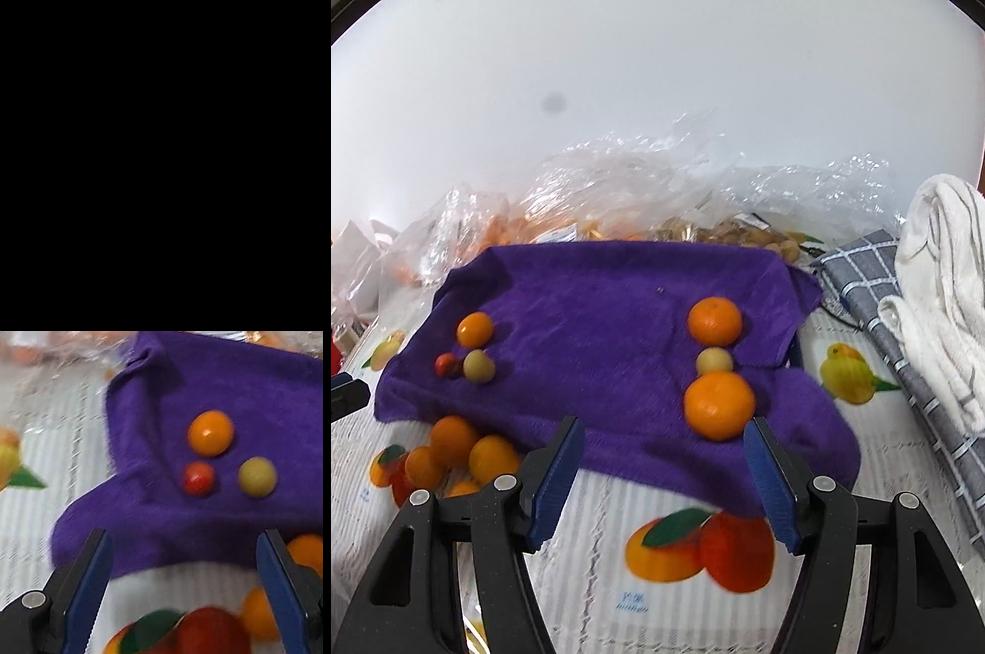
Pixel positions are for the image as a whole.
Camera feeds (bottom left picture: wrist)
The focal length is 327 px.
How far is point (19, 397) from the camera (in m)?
0.25
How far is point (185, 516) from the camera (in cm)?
16.7
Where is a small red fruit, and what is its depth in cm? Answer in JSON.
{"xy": [198, 478], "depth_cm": 20.5}
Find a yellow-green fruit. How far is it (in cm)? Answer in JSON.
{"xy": [257, 477], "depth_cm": 21.1}
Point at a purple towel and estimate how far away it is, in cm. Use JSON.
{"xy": [270, 414], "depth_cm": 29.5}
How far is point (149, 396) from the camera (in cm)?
24.8
